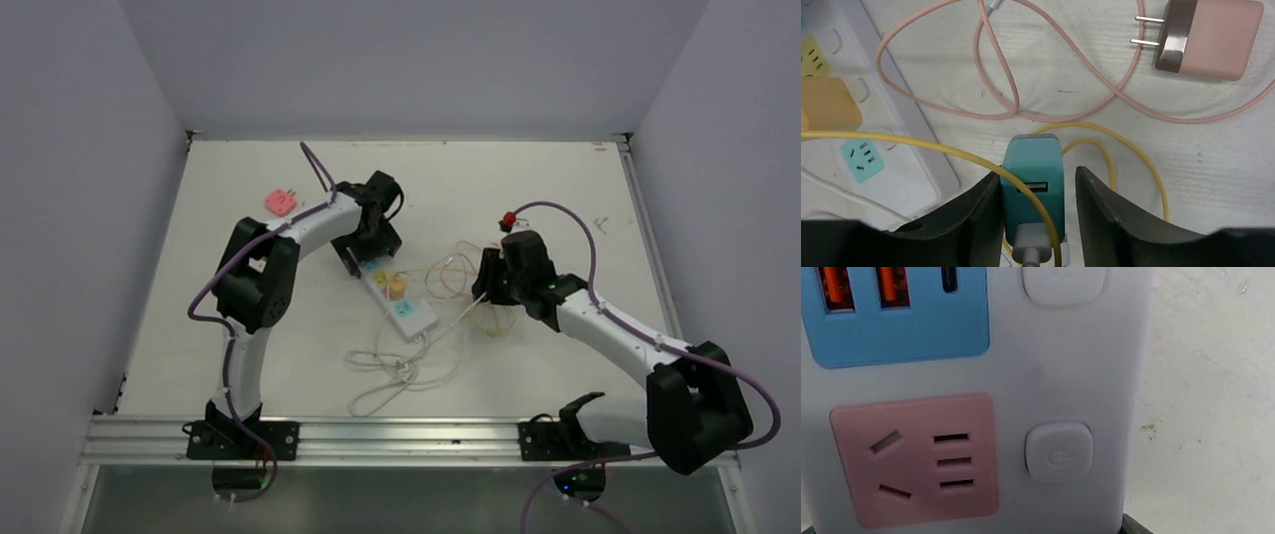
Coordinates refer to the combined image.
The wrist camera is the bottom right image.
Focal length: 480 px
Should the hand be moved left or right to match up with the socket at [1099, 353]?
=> right
